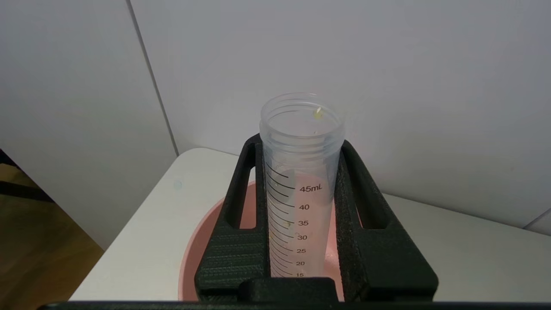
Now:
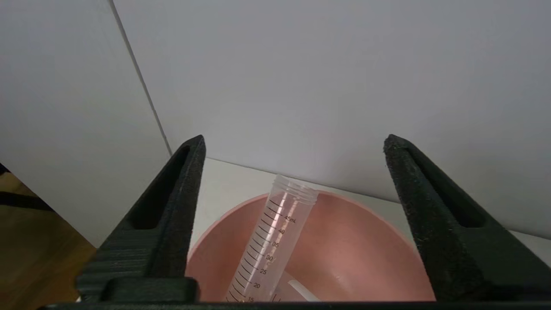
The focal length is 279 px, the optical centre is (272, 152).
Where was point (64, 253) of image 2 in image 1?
[59, 245]
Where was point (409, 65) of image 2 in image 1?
[394, 71]
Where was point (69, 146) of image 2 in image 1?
[76, 136]
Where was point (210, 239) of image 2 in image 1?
[215, 219]
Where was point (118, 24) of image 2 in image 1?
[134, 24]
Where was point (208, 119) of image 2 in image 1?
[212, 114]
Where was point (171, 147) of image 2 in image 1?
[176, 139]
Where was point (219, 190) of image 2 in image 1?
[220, 180]
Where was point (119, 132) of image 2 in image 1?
[127, 124]
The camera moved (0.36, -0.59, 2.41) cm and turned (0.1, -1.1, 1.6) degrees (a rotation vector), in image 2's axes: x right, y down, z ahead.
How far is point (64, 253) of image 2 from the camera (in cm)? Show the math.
Match in image 1: (59, 245)
Lens distortion: small
Corrected for the turn = (59, 245) rotated by (-0.1, 1.1, -1.6) degrees = (70, 250)
Shift in x = 70 - 64 = 6 px, too small to triangulate
Depth by eye ≈ 108.1 cm
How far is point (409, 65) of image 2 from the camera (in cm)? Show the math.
Match in image 1: (394, 71)
Lens distortion: small
Corrected for the turn = (394, 71) rotated by (-0.1, 1.1, -1.6) degrees = (398, 67)
Shift in x = 398 - 409 = -11 px
Pixels from centre = 398 - 272 = 126 px
Depth = (focal length × move right - pixels from centre × move ahead) / shift = (279 × 0.36 - 126 × 2.41) / (-11) = (100.44 - 303.66) / (-11) = -203.22 / (-11) = 18.5 cm
